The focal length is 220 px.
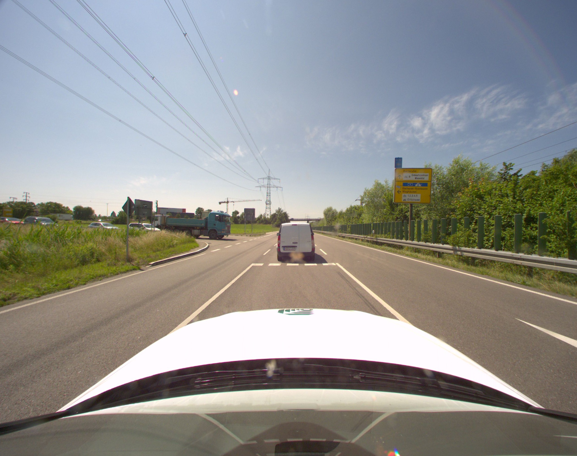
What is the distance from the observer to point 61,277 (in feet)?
19.7

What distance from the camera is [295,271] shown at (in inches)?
301

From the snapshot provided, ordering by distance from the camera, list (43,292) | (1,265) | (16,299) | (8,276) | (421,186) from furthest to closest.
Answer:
(421,186) > (1,265) > (8,276) > (43,292) > (16,299)

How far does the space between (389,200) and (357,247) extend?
25.9 feet

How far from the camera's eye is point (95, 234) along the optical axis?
11.0 meters

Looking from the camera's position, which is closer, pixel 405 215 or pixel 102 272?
pixel 102 272

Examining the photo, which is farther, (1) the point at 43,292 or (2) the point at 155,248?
(2) the point at 155,248

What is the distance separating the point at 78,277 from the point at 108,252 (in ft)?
14.7

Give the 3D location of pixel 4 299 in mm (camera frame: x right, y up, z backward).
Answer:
(-6251, -1548, -4679)

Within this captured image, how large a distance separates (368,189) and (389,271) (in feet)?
67.8

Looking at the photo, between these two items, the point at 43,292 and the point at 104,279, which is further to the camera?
the point at 104,279

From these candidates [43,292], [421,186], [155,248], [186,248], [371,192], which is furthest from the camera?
[371,192]

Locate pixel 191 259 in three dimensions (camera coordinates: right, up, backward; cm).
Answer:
(-501, -163, -1068)

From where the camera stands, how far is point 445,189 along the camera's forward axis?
1725 cm

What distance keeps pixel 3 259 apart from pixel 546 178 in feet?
66.7

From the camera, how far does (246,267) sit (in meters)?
8.27

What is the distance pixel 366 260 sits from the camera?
9.90 metres

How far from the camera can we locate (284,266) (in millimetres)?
8613

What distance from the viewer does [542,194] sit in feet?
28.5

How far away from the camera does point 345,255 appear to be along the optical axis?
462 inches

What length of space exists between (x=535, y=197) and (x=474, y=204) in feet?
7.93

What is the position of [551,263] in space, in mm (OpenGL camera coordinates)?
(6718, -950, -5599)

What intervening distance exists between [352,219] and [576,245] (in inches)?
1181
